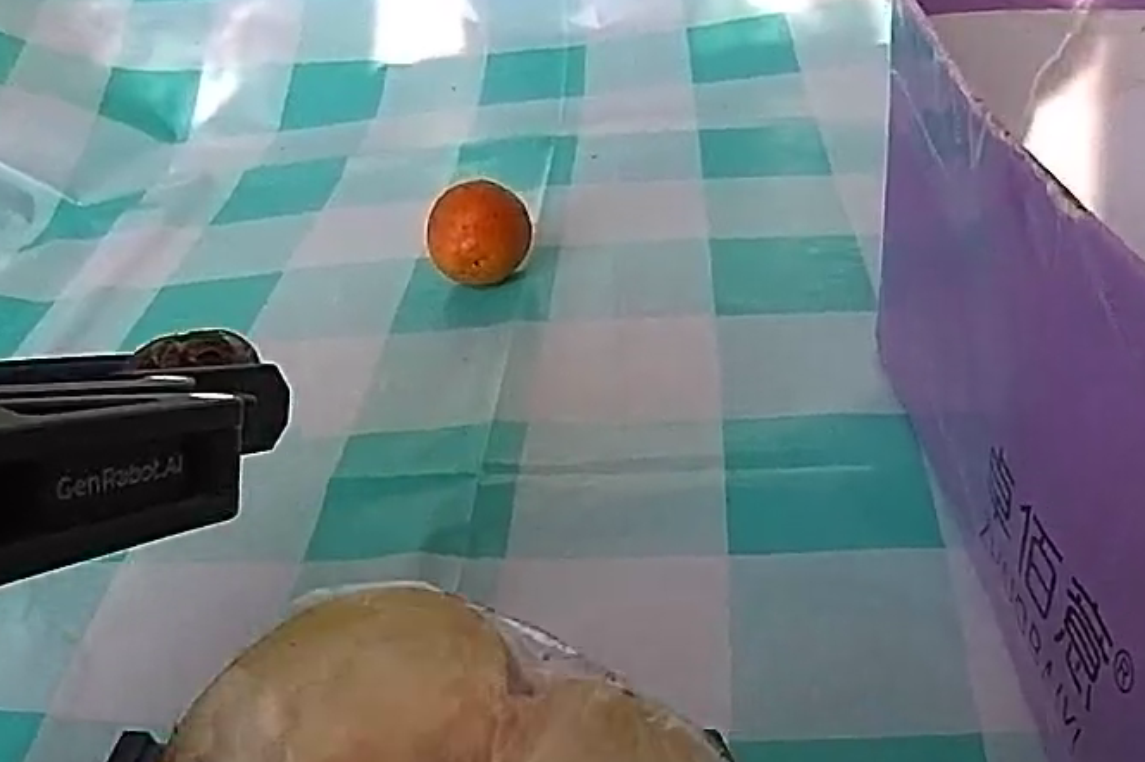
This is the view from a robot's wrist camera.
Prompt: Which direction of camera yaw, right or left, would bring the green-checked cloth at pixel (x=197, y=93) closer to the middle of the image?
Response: Left.

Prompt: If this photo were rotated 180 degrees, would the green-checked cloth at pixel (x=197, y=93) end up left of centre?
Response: No.

